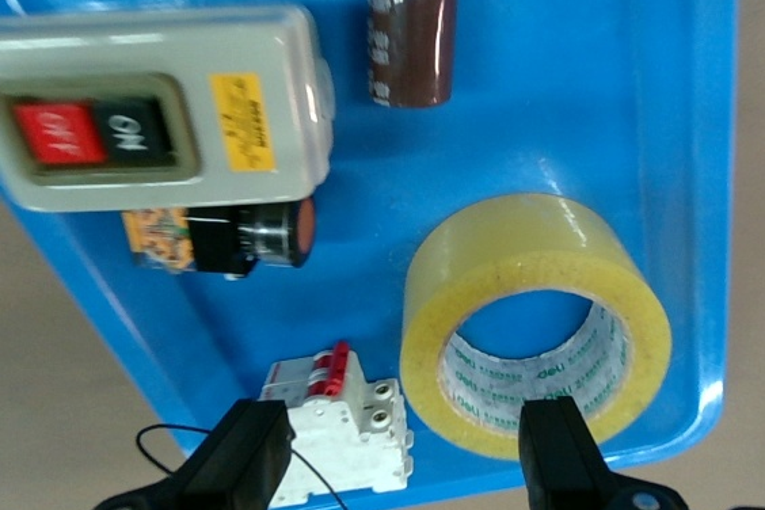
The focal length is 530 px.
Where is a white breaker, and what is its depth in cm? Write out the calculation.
Position in the image: (339, 433)
Edges: (324, 350), (345, 491)
Size in pixels = sqrt((345 - 324)^2 + (491 - 350)^2) = 143 px
Physical size ≈ 7.1 cm
Depth = focal length * physical size / size in pixels = 530 * 7.1 / 143 = 26.3 cm
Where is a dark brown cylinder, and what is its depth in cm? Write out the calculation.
Position in the image: (411, 38)
Edges: (368, 34), (455, 34)
Size in pixels = 455 - 368 = 87 px
Physical size ≈ 2.9 cm
Depth = focal length * physical size / size in pixels = 530 * 2.9 / 87 = 17.7 cm
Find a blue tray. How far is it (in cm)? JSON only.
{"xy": [678, 60], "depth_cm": 18.0}
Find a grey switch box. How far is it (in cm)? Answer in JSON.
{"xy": [163, 107], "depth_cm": 15.2}
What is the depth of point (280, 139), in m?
0.159
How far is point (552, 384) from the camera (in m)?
0.253
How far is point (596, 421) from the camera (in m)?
0.229
